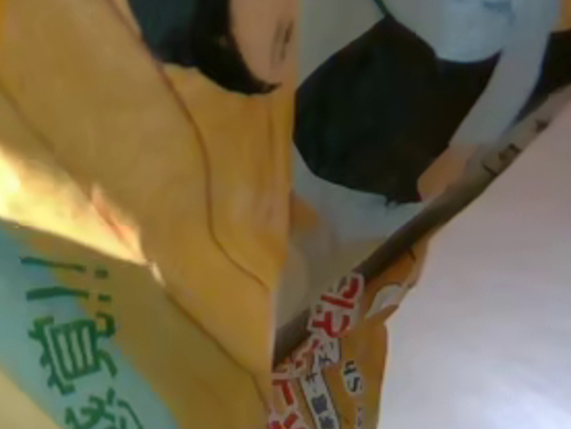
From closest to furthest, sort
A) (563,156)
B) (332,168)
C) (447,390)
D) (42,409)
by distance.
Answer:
(42,409) < (332,168) < (563,156) < (447,390)

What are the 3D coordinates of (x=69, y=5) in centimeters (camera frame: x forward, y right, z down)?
(6.1, -2.1, -2.0)

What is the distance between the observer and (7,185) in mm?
62

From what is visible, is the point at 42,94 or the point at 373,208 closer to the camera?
the point at 42,94

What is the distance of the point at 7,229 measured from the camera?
0.205ft

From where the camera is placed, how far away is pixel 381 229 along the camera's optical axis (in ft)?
0.352

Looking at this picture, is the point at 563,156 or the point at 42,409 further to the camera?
the point at 563,156

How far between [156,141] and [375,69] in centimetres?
3.7

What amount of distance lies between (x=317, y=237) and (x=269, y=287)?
0.062 ft

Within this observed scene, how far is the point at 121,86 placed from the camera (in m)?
0.066

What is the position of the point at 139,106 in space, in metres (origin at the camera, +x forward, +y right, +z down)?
(0.067, -0.015, -0.011)

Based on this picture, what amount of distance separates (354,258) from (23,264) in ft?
0.187

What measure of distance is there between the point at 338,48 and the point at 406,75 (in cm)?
1.4

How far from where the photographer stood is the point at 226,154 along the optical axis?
0.243 ft

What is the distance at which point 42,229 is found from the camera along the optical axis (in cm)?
6.4

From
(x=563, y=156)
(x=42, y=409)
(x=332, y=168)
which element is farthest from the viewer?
(x=563, y=156)

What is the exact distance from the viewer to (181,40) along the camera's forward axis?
6.8cm

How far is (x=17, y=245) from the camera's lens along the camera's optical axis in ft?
0.205

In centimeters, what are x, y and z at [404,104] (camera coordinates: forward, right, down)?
(9.9, 1.6, -1.5)

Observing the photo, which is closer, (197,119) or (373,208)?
(197,119)

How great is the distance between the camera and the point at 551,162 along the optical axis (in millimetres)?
237

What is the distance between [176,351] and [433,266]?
207 millimetres
